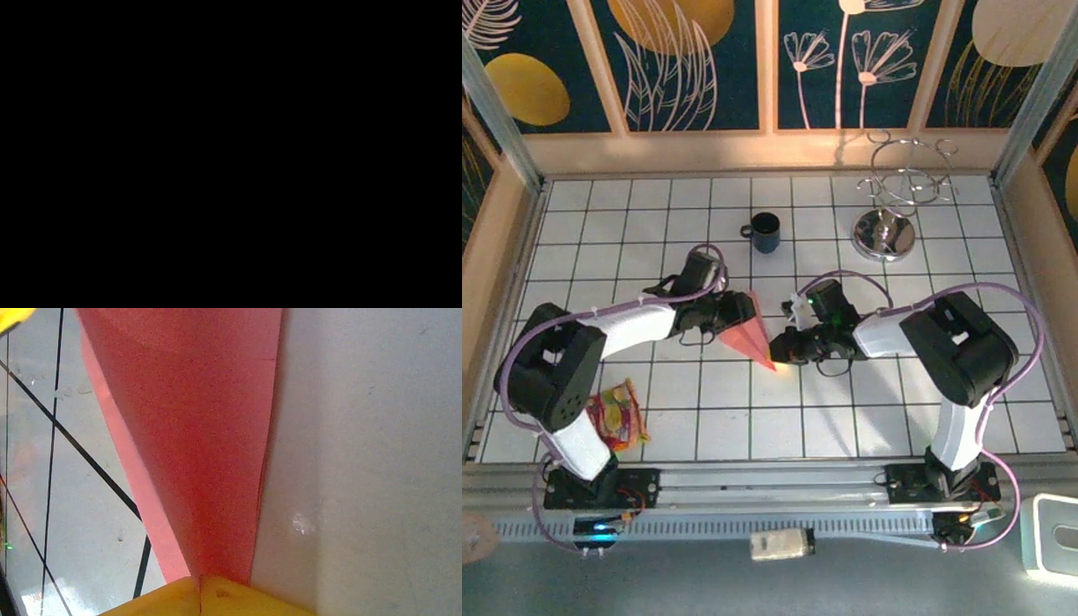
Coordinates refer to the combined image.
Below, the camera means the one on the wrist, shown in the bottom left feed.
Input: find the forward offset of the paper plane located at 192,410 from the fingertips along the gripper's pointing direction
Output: 1.9 cm
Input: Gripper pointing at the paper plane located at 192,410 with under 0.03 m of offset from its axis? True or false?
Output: false
